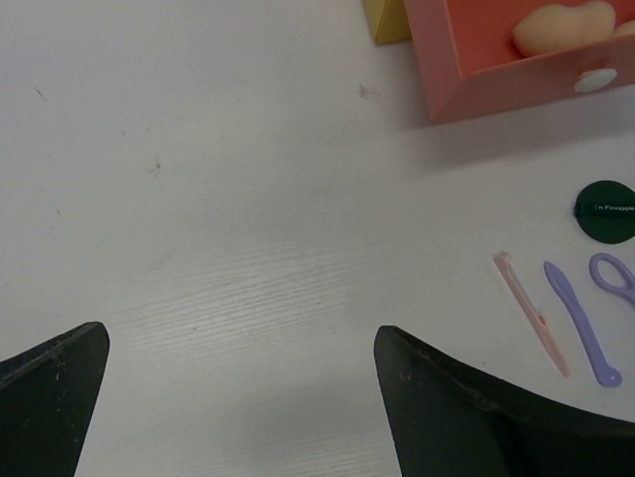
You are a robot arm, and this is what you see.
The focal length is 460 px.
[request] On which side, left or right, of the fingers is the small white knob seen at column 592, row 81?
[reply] Right.
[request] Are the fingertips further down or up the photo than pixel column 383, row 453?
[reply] Up.
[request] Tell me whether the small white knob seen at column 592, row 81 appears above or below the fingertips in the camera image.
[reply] Above.
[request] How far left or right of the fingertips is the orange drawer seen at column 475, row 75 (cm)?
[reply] Right by 12.8 cm.
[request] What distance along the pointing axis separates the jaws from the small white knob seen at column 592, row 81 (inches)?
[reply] Roughly 7.5 in.
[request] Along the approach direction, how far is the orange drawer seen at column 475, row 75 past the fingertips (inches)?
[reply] Roughly 6.7 in.
